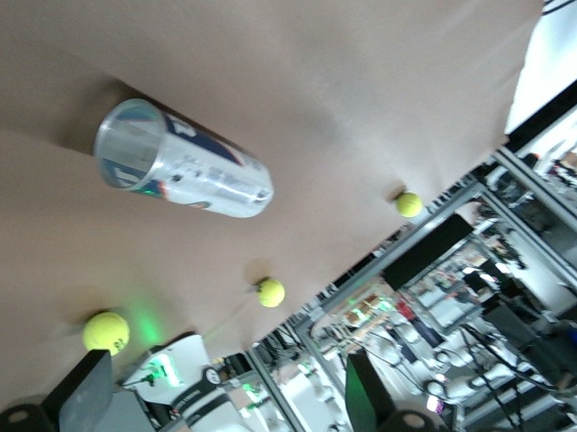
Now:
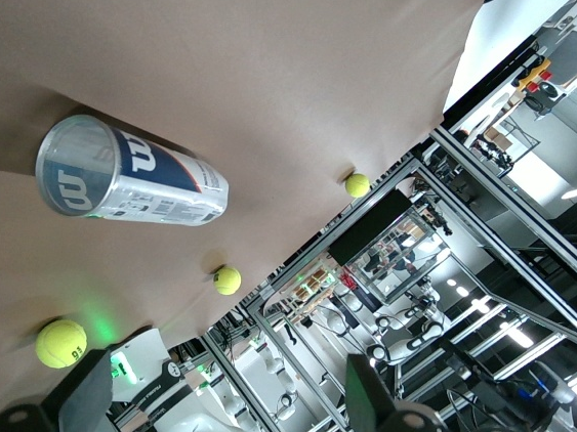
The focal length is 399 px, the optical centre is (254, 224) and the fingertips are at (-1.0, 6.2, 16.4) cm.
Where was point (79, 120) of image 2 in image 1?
[135, 103]
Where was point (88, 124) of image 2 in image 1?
[142, 107]
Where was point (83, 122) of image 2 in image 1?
[138, 105]
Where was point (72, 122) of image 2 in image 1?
[128, 104]
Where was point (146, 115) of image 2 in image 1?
[195, 106]
